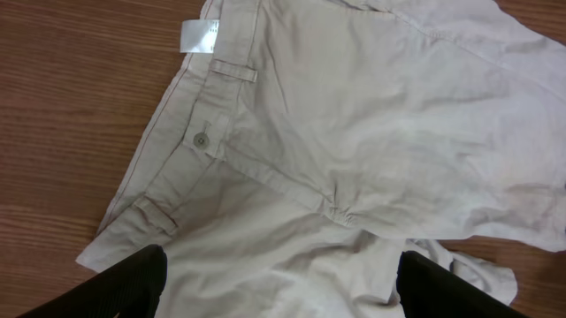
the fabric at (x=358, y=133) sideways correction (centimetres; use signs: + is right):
9.2
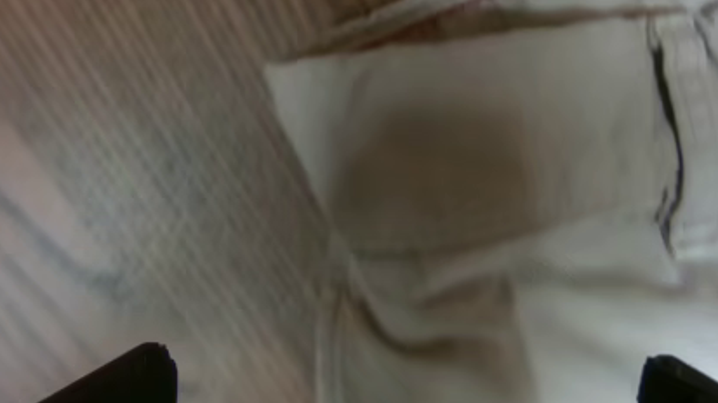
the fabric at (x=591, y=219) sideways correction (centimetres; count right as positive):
4.9
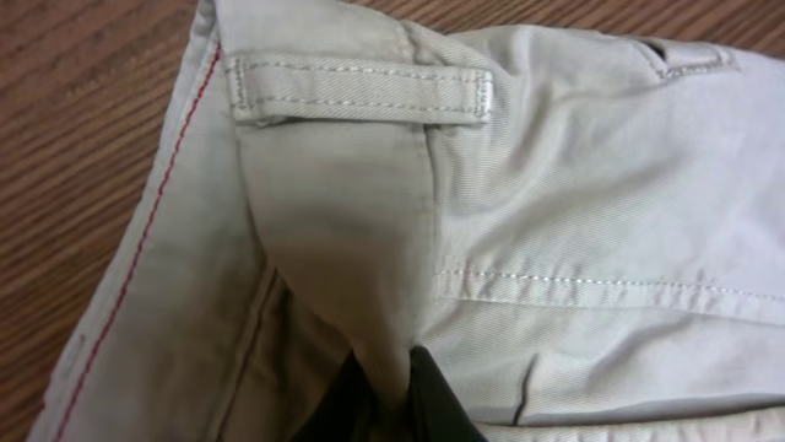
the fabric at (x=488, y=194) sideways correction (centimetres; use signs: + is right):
2.4
